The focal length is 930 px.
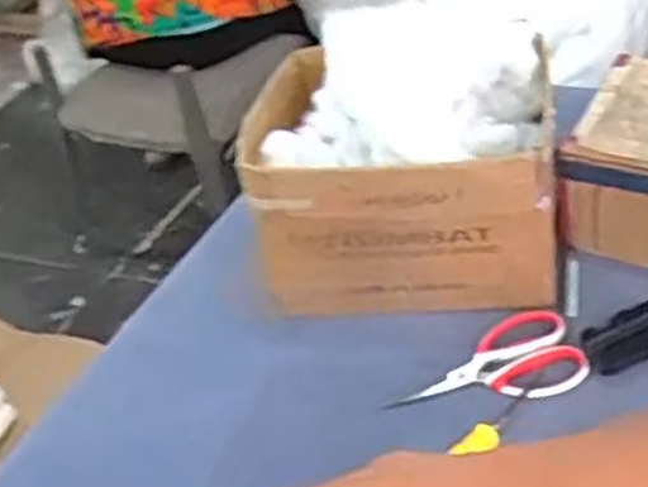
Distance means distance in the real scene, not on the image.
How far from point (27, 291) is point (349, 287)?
1.701m

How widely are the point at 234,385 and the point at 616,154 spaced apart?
442mm

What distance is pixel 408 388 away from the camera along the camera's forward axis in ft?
2.908

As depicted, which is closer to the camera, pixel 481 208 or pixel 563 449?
pixel 563 449

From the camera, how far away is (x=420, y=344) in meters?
0.937

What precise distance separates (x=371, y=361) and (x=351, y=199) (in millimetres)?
158

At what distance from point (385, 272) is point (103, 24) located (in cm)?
160.7

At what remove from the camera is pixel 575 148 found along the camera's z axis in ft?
3.087

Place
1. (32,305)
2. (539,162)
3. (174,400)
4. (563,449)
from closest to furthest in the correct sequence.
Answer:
(563,449) < (539,162) < (174,400) < (32,305)

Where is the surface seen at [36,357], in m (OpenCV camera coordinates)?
(-0.580, 0.227, 1.987)

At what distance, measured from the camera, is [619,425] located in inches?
13.82

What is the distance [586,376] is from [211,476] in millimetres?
351

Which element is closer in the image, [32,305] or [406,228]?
[406,228]

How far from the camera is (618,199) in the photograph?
3.062ft

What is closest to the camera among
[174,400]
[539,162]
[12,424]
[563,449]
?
[563,449]

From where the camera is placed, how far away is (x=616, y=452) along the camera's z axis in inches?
13.22

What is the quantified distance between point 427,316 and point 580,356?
163 millimetres

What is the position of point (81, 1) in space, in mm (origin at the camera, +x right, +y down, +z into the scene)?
(-589, -590, 2296)

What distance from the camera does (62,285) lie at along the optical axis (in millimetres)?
2473

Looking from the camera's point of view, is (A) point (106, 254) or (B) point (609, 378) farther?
(A) point (106, 254)

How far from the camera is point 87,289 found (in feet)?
8.108

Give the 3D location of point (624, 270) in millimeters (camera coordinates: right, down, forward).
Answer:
(318, 29, 972)

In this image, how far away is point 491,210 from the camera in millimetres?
872
